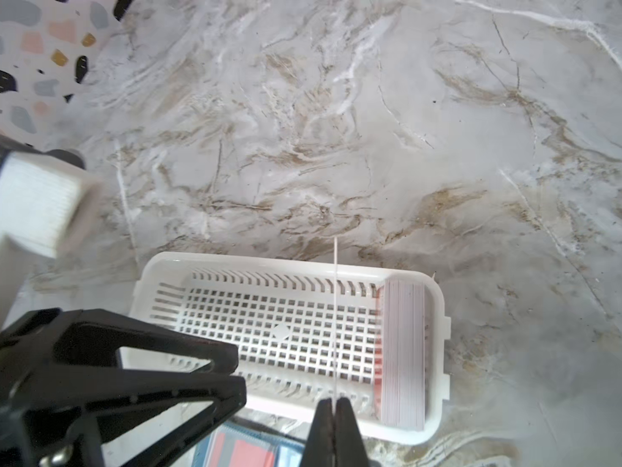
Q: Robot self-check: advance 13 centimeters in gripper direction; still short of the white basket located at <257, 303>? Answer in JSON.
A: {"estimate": true}
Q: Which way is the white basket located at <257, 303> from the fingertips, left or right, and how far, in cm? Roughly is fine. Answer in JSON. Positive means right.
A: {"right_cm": -7}
